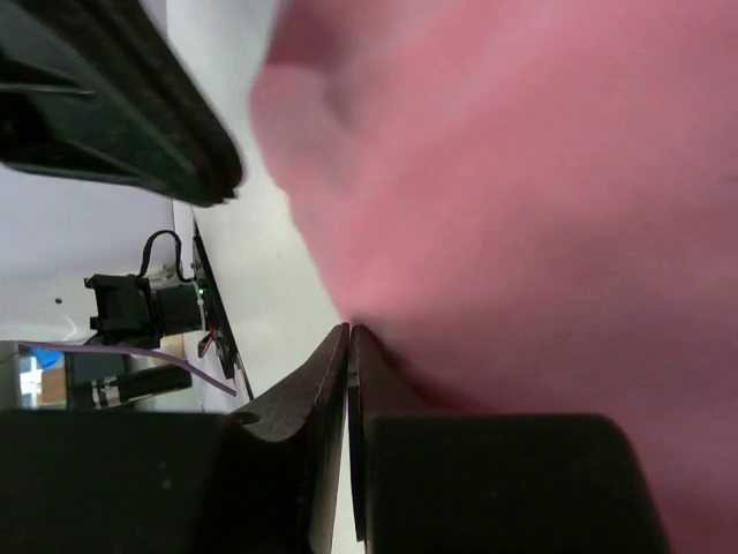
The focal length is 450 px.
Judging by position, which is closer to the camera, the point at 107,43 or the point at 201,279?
the point at 107,43

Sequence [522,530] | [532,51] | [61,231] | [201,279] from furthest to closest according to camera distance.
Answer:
[61,231]
[201,279]
[532,51]
[522,530]

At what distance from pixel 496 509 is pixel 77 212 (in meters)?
0.90

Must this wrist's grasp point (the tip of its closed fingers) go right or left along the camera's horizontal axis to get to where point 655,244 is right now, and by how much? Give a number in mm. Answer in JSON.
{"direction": "right", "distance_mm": 52}

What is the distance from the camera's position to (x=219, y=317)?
1.755ft

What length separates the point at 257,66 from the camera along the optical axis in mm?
285

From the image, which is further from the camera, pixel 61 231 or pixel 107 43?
pixel 61 231

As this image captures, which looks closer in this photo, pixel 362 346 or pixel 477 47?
pixel 477 47

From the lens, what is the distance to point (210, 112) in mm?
106

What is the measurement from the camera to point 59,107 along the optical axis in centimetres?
12.4

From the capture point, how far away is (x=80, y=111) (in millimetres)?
117

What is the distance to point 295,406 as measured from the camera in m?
0.08

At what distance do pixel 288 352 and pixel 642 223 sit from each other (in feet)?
0.92

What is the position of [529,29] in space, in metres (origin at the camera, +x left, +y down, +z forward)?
(-0.030, -0.047, 0.082)

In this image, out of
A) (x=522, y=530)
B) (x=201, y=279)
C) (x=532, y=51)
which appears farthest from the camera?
(x=201, y=279)

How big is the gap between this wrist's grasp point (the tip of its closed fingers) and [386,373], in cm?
5.1

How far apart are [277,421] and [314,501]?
0.01m

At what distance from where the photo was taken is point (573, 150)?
8.0 centimetres

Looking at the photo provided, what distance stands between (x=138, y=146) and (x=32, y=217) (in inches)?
31.19

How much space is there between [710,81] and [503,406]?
0.243 feet

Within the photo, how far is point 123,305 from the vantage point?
0.50 m

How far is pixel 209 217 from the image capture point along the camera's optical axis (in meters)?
0.53

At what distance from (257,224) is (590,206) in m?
0.29

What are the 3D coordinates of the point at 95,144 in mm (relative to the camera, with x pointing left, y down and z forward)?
(77, -39, 125)

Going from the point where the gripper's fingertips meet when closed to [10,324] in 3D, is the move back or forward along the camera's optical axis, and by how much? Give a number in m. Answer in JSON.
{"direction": "forward", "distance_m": 0.271}

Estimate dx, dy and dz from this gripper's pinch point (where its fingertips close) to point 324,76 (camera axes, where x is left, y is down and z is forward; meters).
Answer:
(0.009, -0.088, 0.006)

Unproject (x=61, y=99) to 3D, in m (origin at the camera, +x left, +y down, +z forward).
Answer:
(0.082, -0.049, 0.119)
